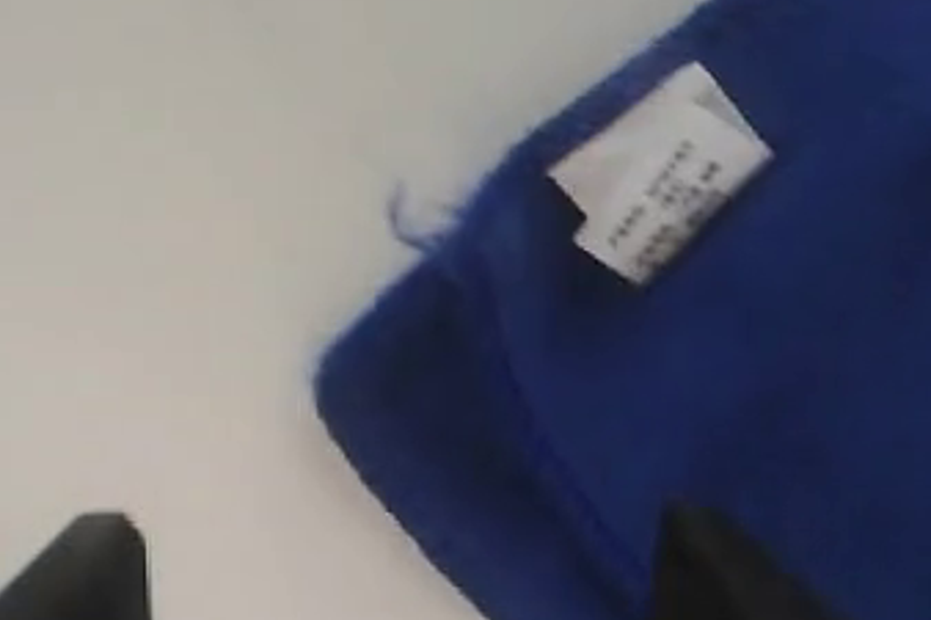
Measured only along the gripper's pointing direction, how far away from the fingertips is the small white tag at [662, 174]? Tell me briefly. Answer: 0.09 m ahead.
